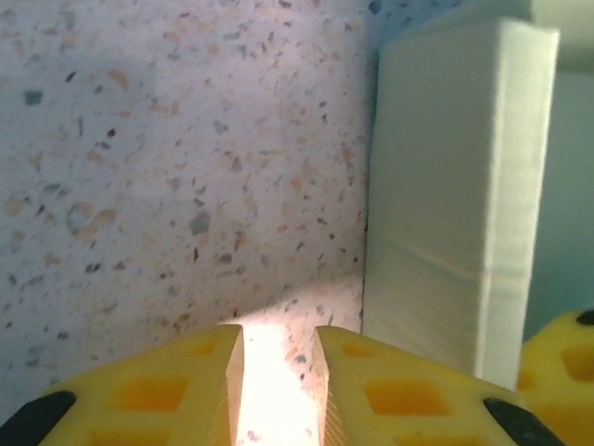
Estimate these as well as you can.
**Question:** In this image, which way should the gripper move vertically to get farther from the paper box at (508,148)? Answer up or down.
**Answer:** Down.

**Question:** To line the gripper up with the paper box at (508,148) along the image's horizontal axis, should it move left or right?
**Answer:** Right.

